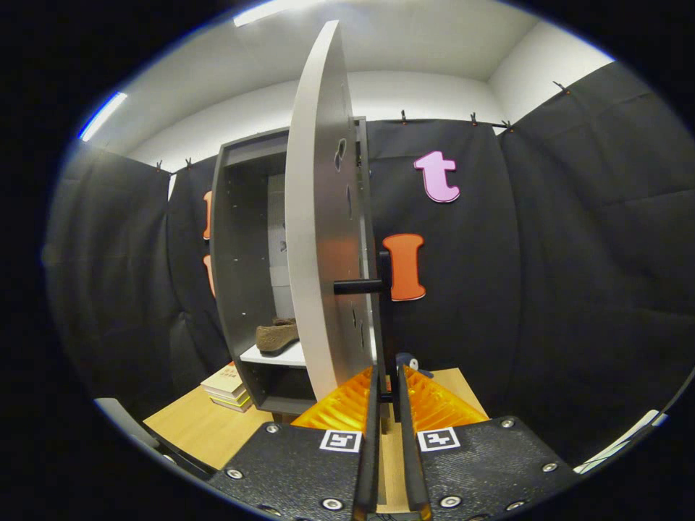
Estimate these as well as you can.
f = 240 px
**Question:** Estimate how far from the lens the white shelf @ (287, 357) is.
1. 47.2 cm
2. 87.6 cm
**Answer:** 1

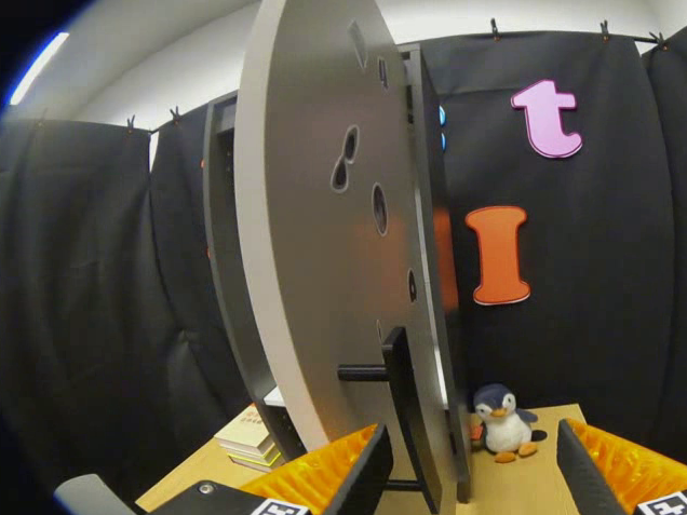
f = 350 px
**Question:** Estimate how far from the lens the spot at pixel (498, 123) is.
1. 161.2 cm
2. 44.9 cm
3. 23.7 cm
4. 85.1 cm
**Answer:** 4

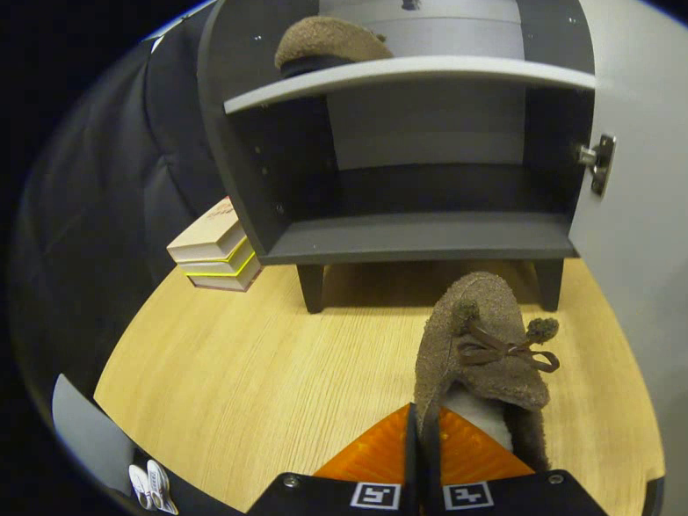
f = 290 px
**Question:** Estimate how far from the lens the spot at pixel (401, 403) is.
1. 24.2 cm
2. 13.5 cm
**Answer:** 1

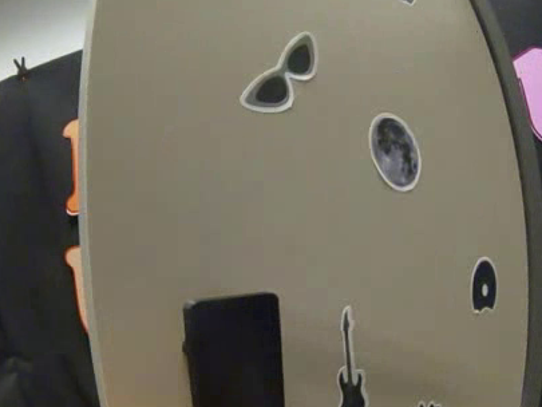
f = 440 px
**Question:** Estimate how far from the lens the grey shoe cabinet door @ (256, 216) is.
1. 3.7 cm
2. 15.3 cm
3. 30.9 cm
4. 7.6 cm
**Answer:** 2

